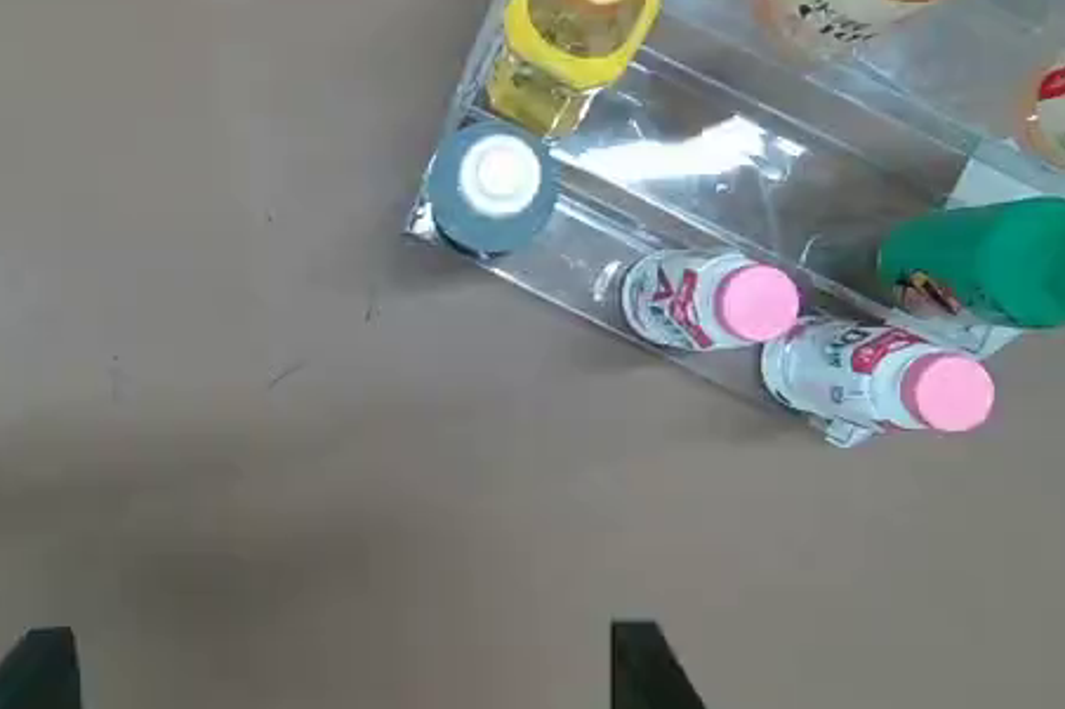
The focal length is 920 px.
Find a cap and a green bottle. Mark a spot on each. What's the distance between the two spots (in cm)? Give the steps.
Cap: pixel (948, 387), depth ~ 45.7 cm
Green bottle: pixel (1037, 264), depth ~ 42.2 cm
Offset across the image ~ 6.4 cm
Depth offset = 45.7 - 42.2 = 3.5 cm
Straight-line distance = sqrt(offset across the image**2 + depth offset**2) = sqrt(6.4**2 + 3.5**2) = 7.3 cm
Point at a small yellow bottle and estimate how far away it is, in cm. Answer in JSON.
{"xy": [580, 12], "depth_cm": 36.1}
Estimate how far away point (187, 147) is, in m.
0.668
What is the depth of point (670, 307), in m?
0.540
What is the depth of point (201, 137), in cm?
66.7
